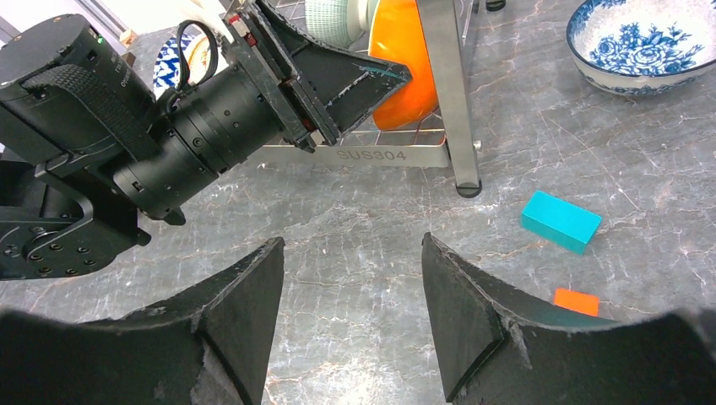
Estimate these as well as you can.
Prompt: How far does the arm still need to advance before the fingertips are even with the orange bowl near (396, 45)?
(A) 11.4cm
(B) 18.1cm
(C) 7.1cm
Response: B

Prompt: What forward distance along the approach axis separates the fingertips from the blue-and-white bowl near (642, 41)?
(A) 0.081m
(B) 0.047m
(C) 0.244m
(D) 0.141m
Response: C

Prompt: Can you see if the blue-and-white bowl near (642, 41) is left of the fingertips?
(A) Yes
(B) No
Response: B

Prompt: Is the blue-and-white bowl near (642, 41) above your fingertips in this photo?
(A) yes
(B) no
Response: A

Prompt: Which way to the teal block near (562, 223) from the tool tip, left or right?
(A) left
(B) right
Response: B

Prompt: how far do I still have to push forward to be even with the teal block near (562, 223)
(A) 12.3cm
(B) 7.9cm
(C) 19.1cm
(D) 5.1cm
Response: B

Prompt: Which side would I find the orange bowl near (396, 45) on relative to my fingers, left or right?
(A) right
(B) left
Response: A

